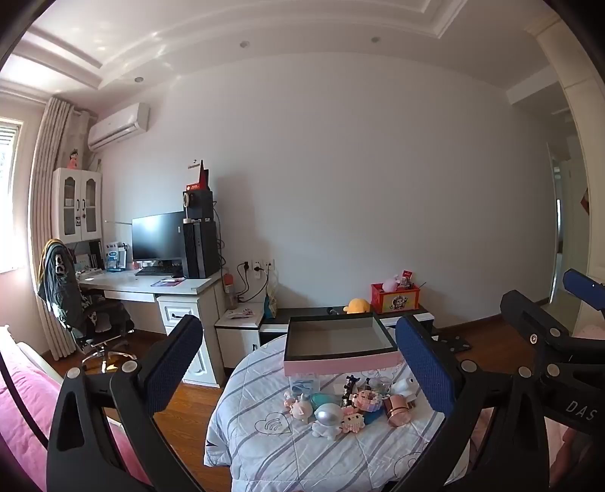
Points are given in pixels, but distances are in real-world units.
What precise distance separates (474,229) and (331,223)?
1.318m

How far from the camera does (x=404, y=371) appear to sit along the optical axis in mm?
463

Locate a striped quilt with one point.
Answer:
[279,458]

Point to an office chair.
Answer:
(83, 302)

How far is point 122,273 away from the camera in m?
1.631

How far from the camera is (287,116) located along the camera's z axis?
5.286 ft

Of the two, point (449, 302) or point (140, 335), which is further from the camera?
point (140, 335)

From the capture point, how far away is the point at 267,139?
1637 millimetres

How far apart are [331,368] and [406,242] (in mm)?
1434

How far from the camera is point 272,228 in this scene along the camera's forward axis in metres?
1.700

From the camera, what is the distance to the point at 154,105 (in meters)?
1.633

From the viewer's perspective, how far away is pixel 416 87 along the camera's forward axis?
59.51 inches

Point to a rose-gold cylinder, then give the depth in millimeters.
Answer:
(394,408), 316 millimeters

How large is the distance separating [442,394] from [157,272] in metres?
1.879

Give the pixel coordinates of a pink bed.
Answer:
(39,382)

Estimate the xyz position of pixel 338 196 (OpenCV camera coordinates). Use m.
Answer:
(0.302, -0.385, 1.658)

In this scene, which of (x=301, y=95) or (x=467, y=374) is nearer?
(x=467, y=374)

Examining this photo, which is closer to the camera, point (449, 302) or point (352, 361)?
point (352, 361)

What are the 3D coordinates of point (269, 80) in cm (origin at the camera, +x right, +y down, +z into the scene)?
(-23.7, -141.4, 157.8)

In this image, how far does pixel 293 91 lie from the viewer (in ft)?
5.193

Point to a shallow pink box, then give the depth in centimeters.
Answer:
(340, 363), 49.6 centimeters

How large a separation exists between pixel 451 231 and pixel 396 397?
1.751 metres
